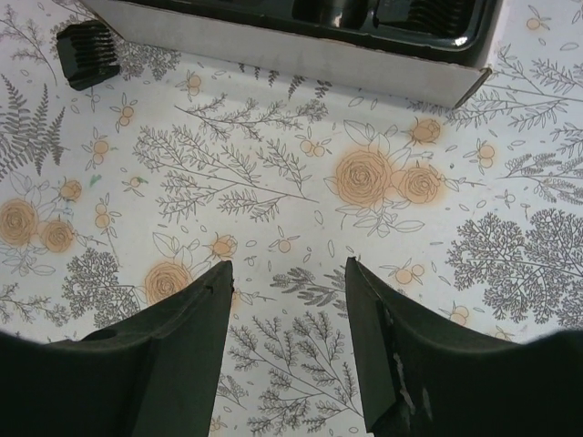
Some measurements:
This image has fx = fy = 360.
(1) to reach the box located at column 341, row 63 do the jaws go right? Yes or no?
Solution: Yes.
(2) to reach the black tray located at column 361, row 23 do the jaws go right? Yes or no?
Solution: Yes.
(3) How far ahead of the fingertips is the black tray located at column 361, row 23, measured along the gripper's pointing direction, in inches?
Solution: 6 in.
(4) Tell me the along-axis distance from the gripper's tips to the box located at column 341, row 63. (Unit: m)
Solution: 0.15 m.
